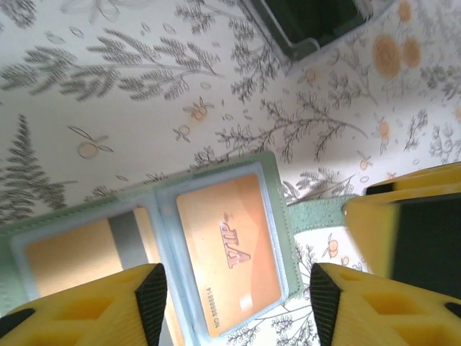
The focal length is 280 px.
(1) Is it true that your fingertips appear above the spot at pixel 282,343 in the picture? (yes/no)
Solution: Yes.
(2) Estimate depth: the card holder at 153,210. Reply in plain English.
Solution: It's roughly 15 centimeters from the lens.
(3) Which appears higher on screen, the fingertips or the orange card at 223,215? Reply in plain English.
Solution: In the frame, the orange card at 223,215 appears higher than the fingertips.
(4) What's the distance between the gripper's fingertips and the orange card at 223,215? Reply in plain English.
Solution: About 7 centimeters straight-line.
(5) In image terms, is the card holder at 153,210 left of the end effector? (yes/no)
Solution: yes
